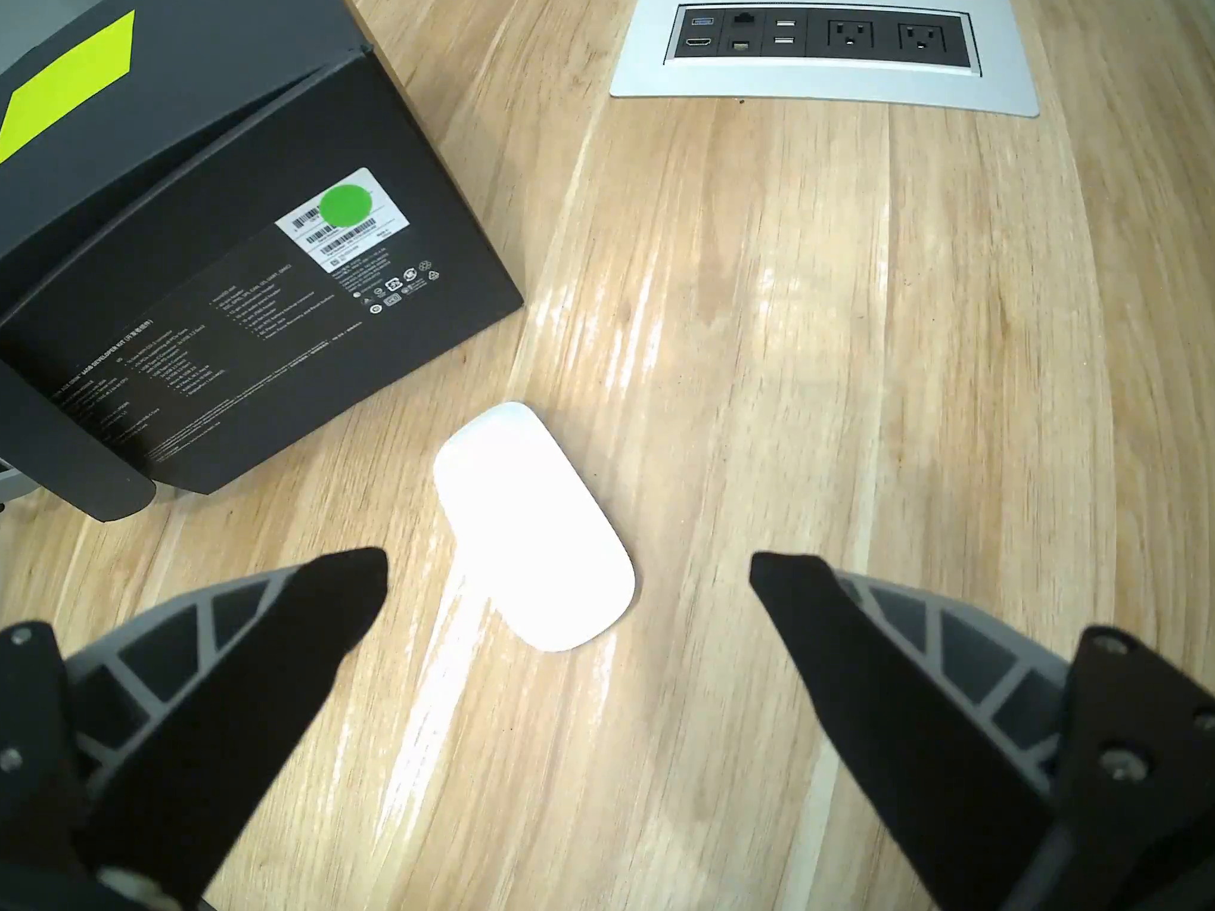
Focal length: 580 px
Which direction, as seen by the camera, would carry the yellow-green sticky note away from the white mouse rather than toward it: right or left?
left
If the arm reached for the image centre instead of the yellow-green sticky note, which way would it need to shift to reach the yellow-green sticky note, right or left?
left
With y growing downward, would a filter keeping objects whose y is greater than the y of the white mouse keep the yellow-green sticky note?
no
